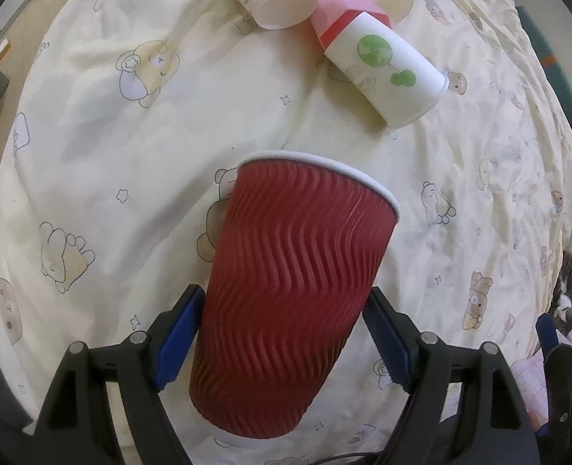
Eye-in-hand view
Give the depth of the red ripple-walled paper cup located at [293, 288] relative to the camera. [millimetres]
Approximately 81 millimeters.
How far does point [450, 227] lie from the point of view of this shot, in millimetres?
Estimated at 201 millimeters.
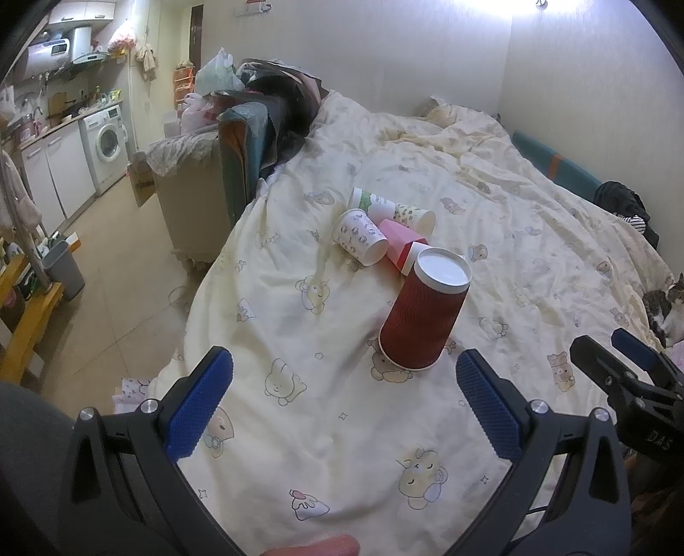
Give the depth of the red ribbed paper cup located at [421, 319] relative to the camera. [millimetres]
Approximately 252 millimeters.
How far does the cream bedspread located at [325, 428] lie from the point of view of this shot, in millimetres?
Estimated at 213 millimeters.
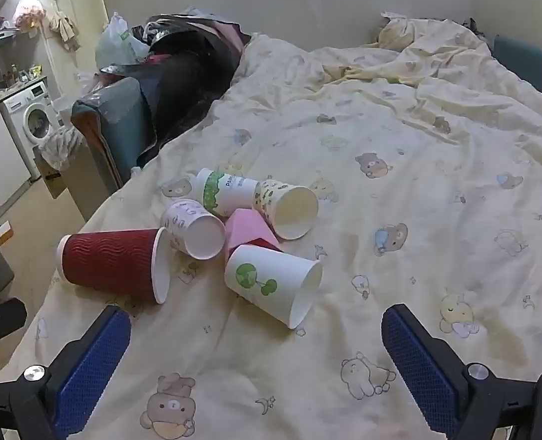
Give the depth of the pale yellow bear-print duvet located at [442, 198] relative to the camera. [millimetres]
Approximately 393 millimeters.
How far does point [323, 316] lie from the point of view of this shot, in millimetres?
Estimated at 301 millimeters.
